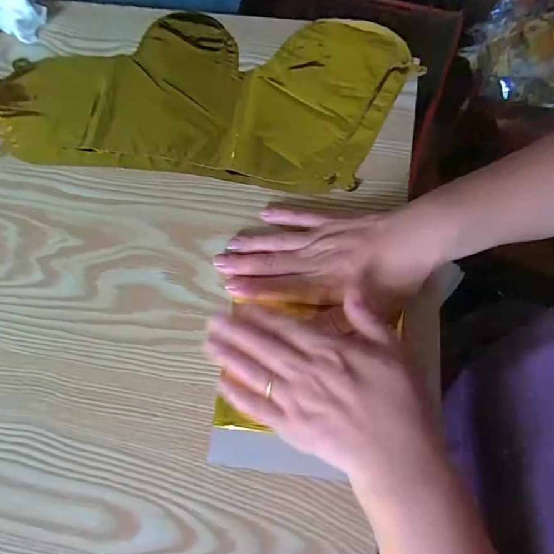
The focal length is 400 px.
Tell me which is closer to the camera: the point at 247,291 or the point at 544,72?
the point at 247,291

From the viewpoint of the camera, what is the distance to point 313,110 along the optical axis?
40.5cm

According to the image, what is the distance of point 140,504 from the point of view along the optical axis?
0.276m

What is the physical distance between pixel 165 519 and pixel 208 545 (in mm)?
35

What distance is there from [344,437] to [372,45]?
39.4 centimetres

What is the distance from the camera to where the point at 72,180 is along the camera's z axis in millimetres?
389

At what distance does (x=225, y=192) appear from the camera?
372mm

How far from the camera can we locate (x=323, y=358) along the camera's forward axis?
0.248 metres

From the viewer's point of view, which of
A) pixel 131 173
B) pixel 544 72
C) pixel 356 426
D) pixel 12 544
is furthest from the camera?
pixel 544 72

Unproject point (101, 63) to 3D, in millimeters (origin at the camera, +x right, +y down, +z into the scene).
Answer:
(-186, -226, 442)

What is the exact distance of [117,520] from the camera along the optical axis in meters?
0.272

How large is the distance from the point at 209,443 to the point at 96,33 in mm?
456

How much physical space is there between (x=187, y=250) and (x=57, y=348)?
131 millimetres

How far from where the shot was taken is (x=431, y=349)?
27.8cm

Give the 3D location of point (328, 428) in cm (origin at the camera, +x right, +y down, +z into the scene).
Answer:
(3.1, 9.0, 23.2)

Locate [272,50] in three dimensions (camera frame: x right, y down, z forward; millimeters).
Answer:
(-4, -239, 438)

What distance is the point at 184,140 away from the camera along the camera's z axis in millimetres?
404

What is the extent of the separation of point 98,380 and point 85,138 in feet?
0.788

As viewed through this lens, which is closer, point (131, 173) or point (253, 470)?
point (253, 470)

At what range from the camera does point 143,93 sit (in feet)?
1.385

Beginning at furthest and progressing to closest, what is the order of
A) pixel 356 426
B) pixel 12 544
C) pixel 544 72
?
1. pixel 544 72
2. pixel 12 544
3. pixel 356 426

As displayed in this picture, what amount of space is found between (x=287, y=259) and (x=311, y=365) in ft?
0.335

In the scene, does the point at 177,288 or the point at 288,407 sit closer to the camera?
the point at 288,407
